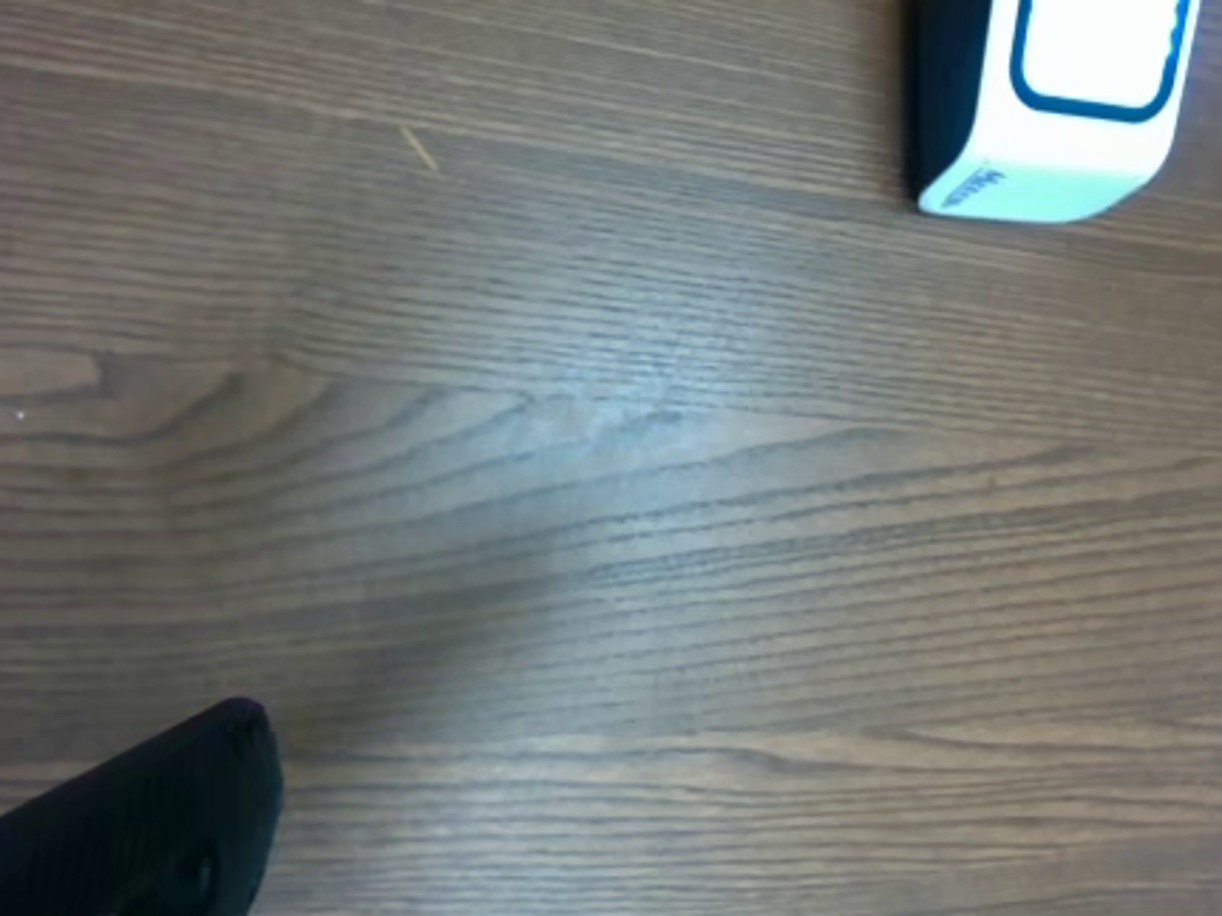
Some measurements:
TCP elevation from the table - 244 millimetres
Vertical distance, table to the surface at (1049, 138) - 63 millimetres
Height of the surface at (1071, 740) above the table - 0 millimetres
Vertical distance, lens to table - 336 millimetres
